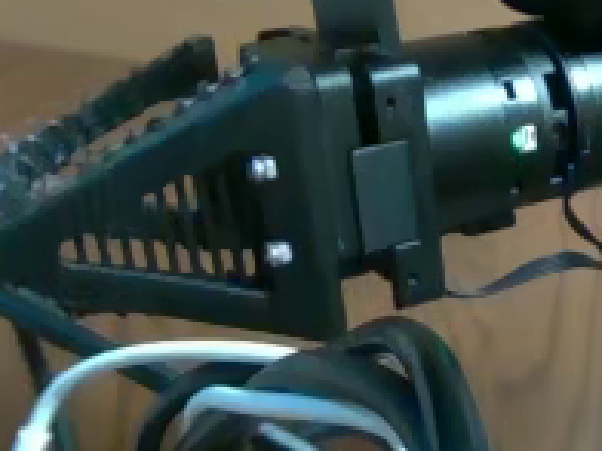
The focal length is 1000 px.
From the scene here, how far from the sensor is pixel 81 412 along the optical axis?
54.5cm

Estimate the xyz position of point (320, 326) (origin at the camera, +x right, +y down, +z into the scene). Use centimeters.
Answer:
(0.6, 2.4, 23.9)

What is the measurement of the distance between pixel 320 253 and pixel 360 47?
6.5cm

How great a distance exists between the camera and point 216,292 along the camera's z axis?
24.1cm

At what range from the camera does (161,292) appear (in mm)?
242

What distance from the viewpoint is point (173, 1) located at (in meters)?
0.914

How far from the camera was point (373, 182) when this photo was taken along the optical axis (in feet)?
0.773

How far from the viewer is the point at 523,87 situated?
0.868 feet

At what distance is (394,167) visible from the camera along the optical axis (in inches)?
9.34

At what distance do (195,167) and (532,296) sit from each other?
0.470m

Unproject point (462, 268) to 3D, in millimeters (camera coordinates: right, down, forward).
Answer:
(112, 30, 686)

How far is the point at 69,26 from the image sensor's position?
947 millimetres

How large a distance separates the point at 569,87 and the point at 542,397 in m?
0.338

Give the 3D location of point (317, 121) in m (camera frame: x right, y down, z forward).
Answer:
(0.005, -0.023, 0.225)

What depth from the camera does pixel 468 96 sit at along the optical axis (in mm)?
259

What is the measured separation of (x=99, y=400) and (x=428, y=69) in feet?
1.144
